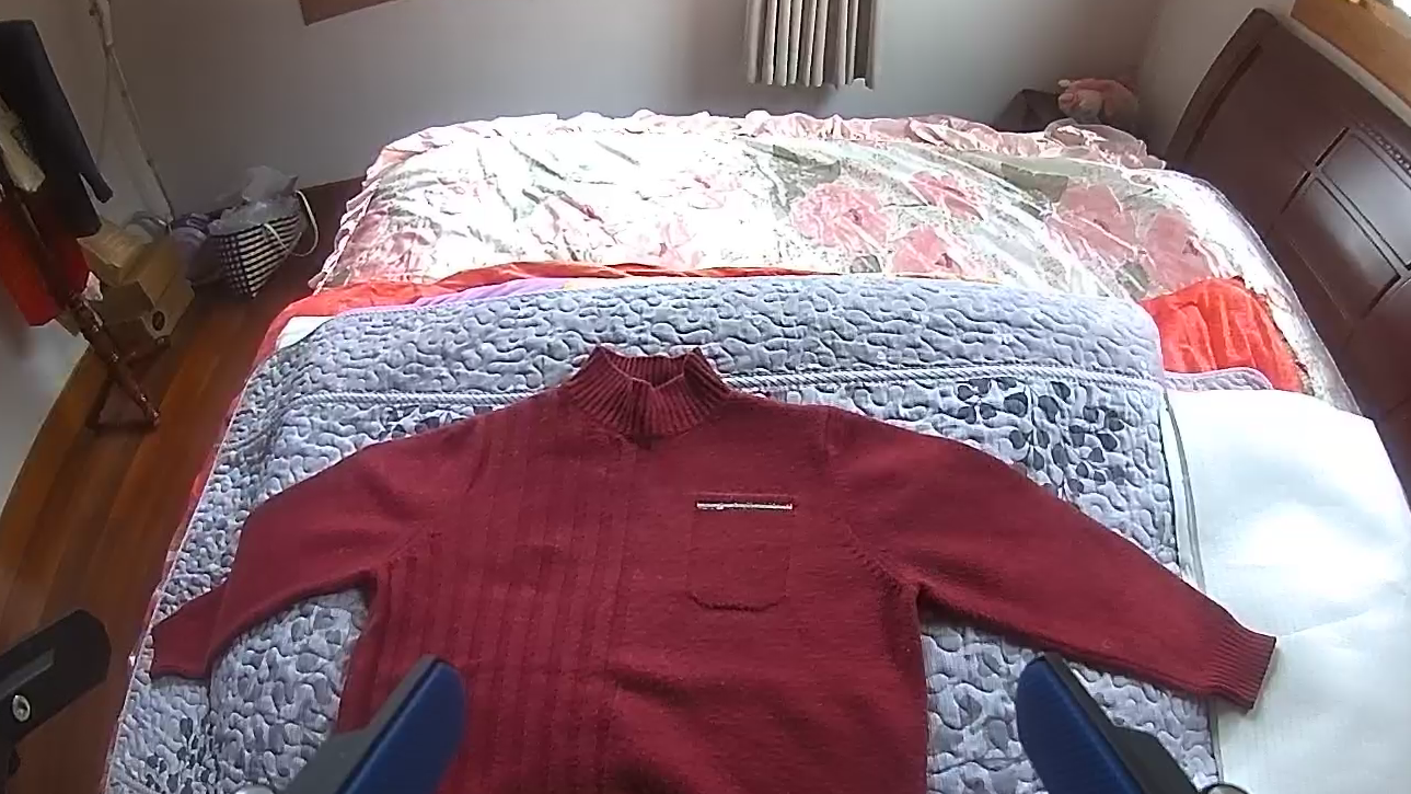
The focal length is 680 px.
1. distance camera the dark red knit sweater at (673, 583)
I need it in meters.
Roughly 0.560 m.
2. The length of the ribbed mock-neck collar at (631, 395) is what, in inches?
6.8 in end to end.
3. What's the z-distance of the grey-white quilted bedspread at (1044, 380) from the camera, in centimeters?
Depth: 63.1 cm.
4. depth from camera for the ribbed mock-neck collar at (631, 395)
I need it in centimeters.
65.3 cm, roughly.
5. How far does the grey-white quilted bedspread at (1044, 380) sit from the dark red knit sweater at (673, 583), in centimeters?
roughly 41.6 cm
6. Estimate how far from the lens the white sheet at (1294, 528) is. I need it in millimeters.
558 mm or so.
